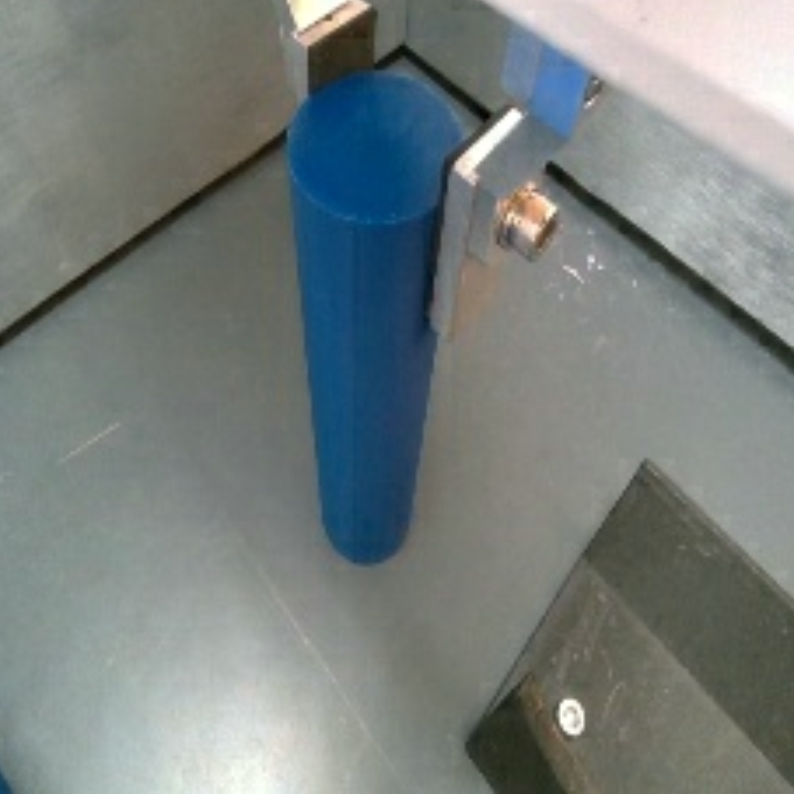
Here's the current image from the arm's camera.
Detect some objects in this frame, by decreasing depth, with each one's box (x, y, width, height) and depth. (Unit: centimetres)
- blue plastic part: [287, 73, 175, 490]; 13.2 cm
- blue plastic part: [500, 24, 91, 112]; 10.3 cm

